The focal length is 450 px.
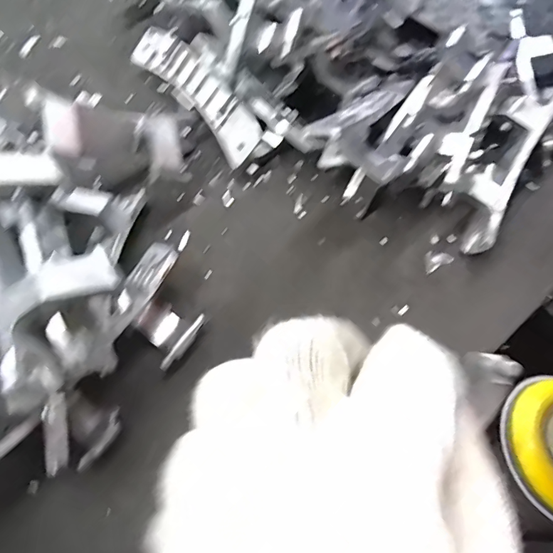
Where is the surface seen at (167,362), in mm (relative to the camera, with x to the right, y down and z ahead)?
(-69, 54, 286)

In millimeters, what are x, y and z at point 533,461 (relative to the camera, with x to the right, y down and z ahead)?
(121, 87, 212)

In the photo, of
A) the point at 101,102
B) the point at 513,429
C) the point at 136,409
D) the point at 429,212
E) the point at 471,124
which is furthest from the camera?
the point at 101,102

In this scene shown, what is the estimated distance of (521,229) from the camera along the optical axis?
344mm

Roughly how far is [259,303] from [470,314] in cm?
14.5

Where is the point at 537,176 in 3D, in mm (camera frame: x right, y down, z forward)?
(211, -81, 366)

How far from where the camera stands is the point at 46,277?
0.681 feet

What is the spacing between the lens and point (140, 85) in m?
0.401

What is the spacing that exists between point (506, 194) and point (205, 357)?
0.243 m

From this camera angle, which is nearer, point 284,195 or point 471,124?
point 471,124

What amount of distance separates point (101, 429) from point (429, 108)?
326 mm

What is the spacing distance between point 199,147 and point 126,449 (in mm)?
233

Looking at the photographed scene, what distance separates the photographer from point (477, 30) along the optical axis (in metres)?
0.370

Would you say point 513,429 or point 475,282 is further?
point 475,282

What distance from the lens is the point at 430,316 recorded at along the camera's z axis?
311mm

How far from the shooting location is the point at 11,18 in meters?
0.426

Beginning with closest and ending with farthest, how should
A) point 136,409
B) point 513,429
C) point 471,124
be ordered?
point 513,429
point 136,409
point 471,124

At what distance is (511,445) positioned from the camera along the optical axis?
0.218 m

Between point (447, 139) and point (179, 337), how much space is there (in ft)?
0.771

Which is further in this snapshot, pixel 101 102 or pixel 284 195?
pixel 101 102

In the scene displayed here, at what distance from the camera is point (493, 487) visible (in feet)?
0.424

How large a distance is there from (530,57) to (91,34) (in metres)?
0.401

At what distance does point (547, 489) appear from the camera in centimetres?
20.5
